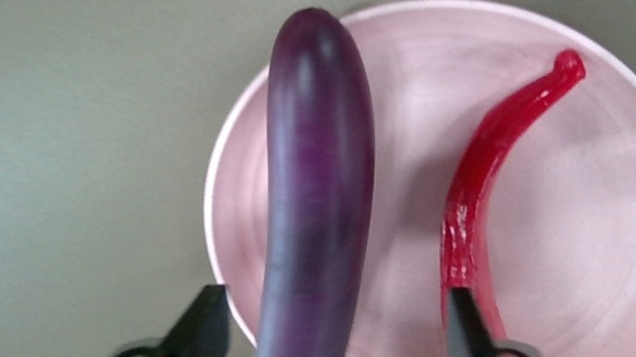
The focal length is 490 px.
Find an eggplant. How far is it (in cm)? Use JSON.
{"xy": [321, 146], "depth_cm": 15.5}
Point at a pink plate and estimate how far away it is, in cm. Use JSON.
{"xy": [596, 217], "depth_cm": 20.1}
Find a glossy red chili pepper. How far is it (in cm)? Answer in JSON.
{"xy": [463, 245], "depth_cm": 20.2}
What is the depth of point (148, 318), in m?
0.260
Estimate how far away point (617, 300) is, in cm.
20.7
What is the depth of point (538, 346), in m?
0.219
